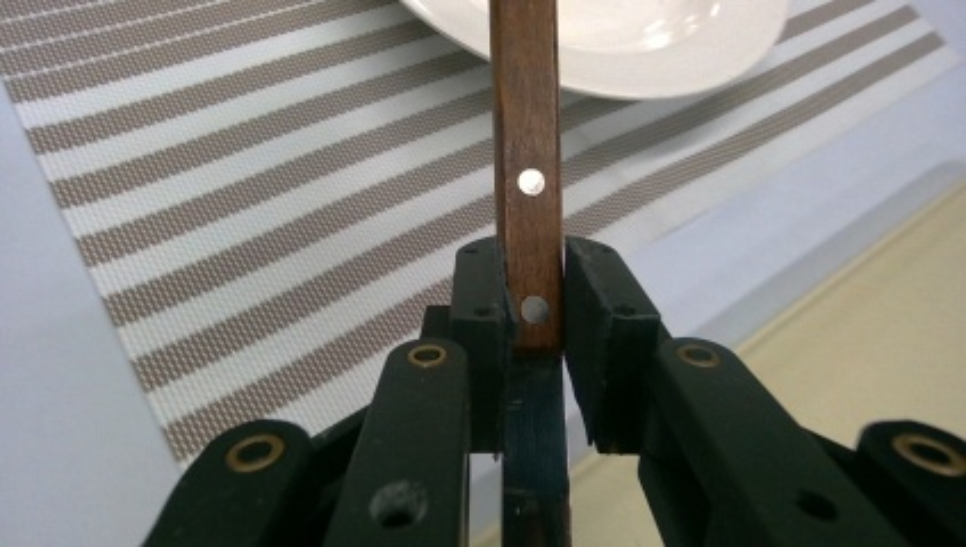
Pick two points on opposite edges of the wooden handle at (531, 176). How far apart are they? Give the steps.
Real size ≈ 1.3 cm
Endpoints: (494, 178), (558, 176)
Size in the image = sqrt((558 - 494)^2 + (178 - 176)^2) = 64 px
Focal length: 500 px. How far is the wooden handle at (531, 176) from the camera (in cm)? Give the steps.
Depth = focal length * real size / size in the image = 500 * 1.3 / 64 = 10.2 cm
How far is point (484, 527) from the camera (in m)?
0.14
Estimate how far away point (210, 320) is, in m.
0.16
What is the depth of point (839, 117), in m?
0.26
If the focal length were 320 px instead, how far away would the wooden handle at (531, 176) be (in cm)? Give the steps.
Depth = focal length * real size / size in the image = 320 * 1.3 / 64 = 6.5 cm
